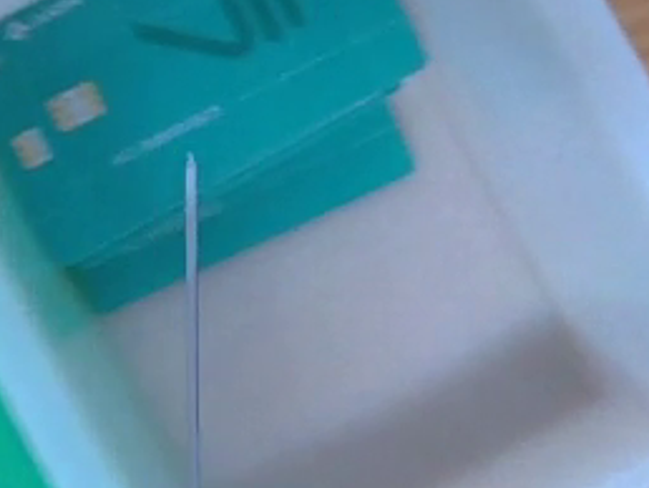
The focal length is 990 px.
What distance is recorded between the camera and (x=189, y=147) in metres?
0.224

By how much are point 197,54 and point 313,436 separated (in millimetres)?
95

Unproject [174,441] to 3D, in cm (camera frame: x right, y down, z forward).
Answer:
(-3.7, 4.8, 23.7)

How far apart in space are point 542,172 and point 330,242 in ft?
0.184

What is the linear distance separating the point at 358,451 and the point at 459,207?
0.064m

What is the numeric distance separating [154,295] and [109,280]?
12mm

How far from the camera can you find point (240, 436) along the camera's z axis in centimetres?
24.0

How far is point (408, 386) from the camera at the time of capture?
0.245 meters

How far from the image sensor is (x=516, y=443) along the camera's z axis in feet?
0.812

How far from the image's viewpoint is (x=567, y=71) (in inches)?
6.92

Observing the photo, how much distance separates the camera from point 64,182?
0.221 m

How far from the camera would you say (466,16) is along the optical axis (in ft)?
0.667

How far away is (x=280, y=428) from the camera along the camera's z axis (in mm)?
242

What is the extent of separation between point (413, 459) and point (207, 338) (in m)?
0.058

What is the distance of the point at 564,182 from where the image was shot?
0.668 ft

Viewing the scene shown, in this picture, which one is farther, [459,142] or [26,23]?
[459,142]

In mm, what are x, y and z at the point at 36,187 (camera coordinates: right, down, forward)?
(-66, -13, 220)

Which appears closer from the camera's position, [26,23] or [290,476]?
[26,23]

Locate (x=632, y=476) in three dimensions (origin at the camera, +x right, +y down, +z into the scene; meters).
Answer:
(0.059, 0.046, 0.200)

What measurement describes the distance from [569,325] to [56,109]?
13.2 cm
